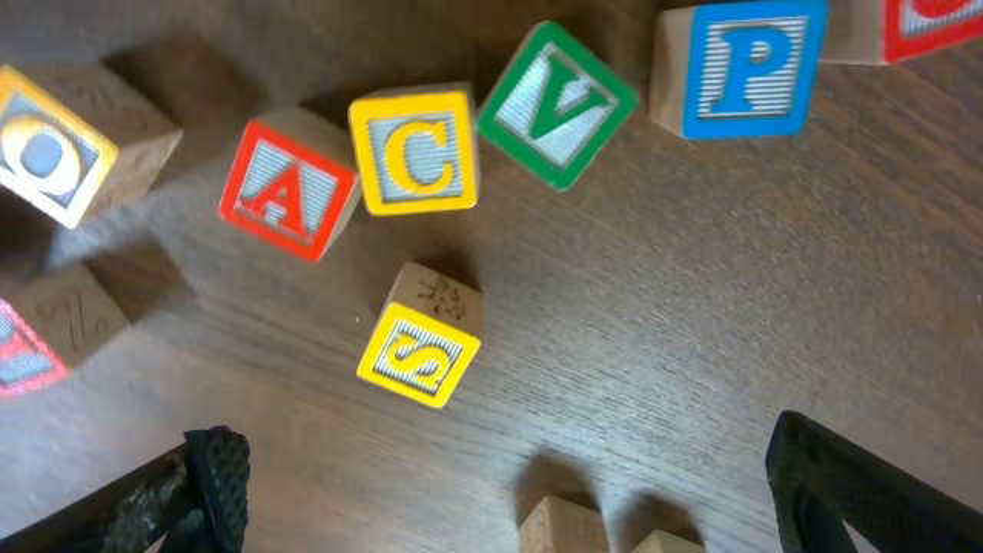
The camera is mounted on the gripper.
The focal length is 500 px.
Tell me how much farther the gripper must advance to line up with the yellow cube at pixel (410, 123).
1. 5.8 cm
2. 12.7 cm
1
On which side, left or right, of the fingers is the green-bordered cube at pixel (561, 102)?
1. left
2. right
2
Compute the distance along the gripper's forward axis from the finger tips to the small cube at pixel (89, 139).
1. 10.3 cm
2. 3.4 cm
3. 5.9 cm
3
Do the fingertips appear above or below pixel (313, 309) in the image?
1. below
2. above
1
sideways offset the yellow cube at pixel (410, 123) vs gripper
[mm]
20 mm to the left
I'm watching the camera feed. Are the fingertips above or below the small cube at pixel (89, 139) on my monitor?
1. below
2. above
1
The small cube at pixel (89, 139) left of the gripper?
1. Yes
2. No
1
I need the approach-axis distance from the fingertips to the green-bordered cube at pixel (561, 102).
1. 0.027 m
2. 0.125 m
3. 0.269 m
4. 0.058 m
4
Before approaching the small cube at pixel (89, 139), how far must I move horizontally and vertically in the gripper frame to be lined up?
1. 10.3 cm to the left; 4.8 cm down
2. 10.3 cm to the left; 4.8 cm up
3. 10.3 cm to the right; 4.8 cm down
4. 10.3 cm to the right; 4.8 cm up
2
